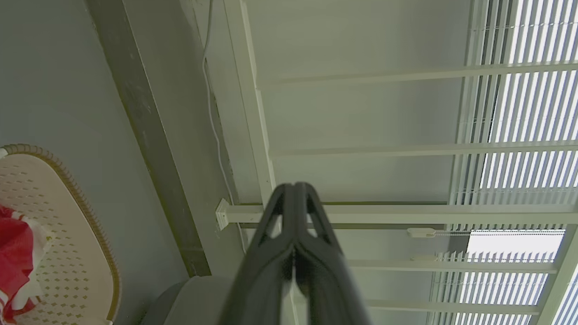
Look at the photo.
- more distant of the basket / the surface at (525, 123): surface at (525, 123)
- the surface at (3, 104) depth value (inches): 18.3
